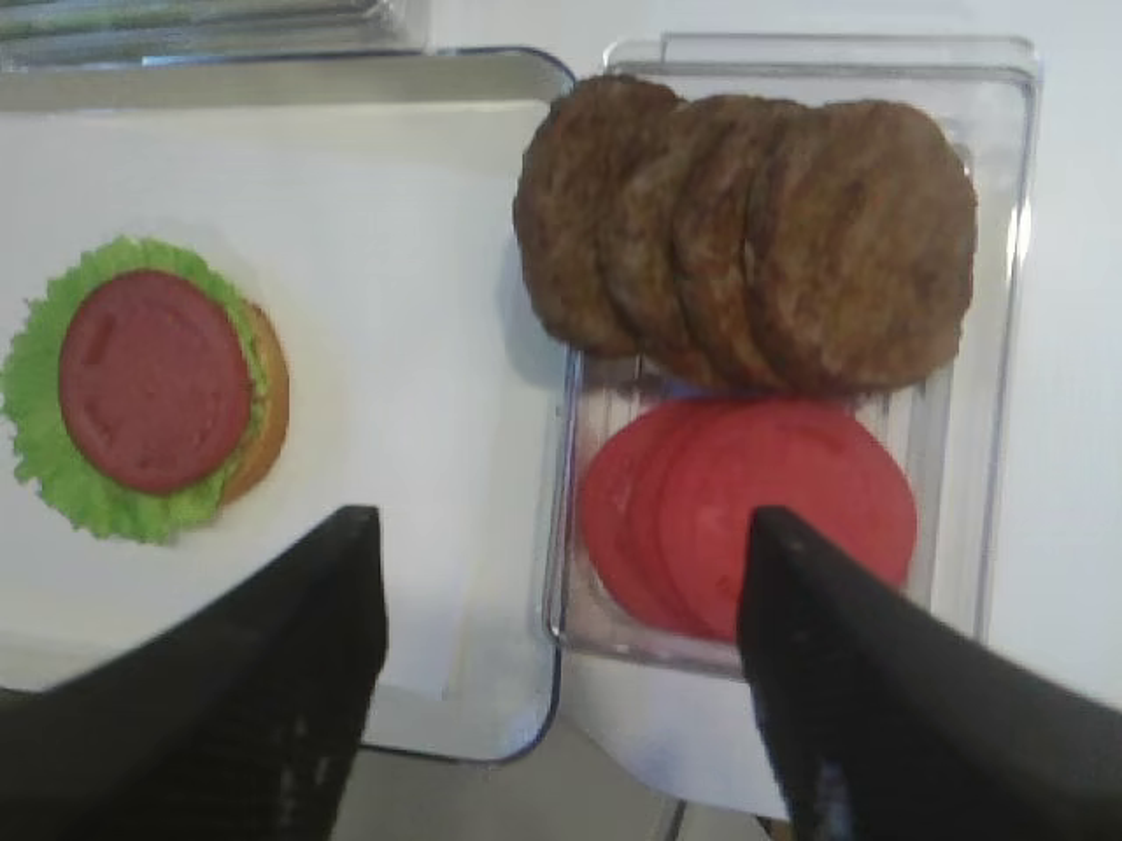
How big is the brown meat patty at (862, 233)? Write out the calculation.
True size: about 8.8 cm
Edge pixels: (862, 102), (862, 391)
Size in the image = 391 - 102 = 289 px
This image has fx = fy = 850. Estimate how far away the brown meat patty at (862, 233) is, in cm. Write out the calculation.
Distance = focal length * true size / size in the image = 850 * 8.8 / 289 = 25.9 cm
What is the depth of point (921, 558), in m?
0.298
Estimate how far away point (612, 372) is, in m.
0.309
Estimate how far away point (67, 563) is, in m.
0.372
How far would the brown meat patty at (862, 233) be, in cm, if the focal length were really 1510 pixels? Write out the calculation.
Distance = focal length * true size / size in the image = 1510 * 8.8 / 289 = 46.0 cm
